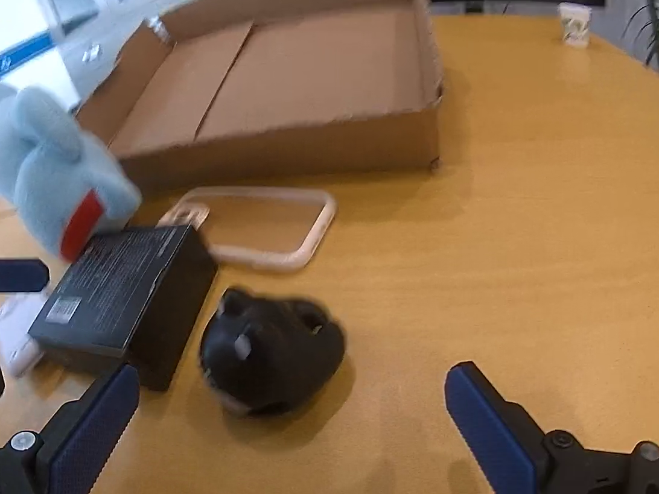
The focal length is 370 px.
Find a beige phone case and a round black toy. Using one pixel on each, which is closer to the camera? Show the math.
Beige phone case: at (269, 233), depth: about 27.6 cm
Round black toy: at (269, 348), depth: about 14.1 cm
Depths: 14.1 < 27.6
Answer: round black toy
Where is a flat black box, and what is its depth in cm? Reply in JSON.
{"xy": [127, 289], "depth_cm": 20.5}
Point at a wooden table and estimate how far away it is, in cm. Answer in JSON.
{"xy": [536, 239], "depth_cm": 20.7}
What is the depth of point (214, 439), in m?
0.170
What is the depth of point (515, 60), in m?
0.461
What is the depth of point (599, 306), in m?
0.156
